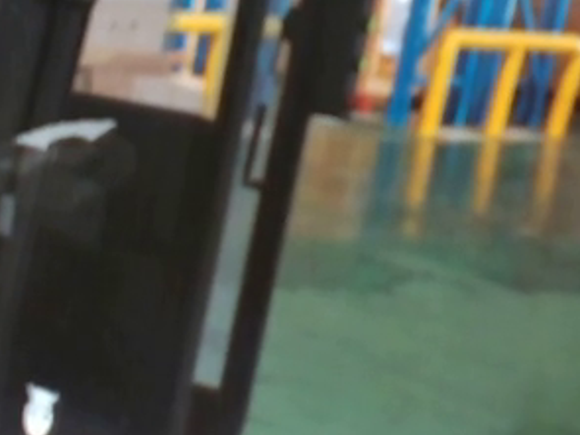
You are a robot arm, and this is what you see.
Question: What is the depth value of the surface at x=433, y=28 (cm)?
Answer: Its depth is about 12.6 cm.

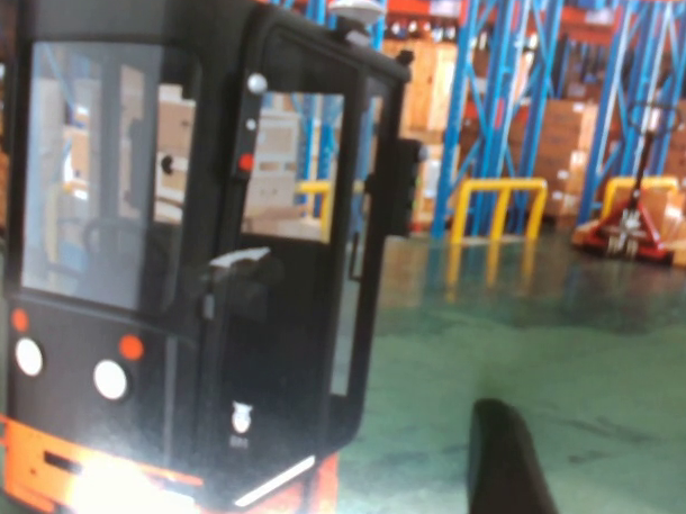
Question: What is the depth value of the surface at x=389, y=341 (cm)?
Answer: Its depth is about 13.2 cm.

